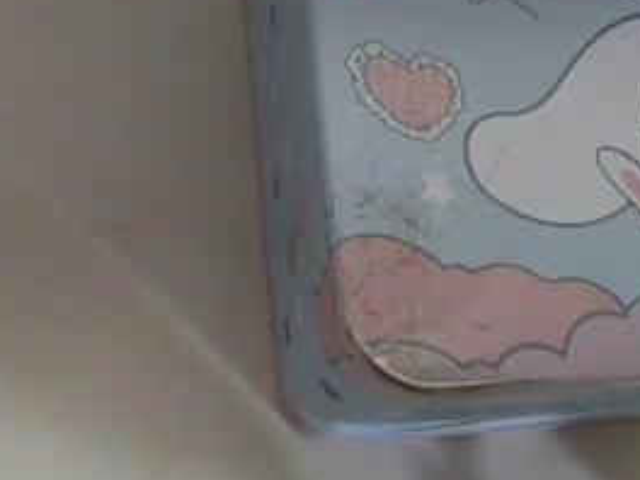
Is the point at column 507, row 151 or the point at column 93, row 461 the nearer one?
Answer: the point at column 507, row 151
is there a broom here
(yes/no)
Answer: no
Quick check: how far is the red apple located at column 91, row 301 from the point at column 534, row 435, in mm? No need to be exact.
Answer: no red apple in view
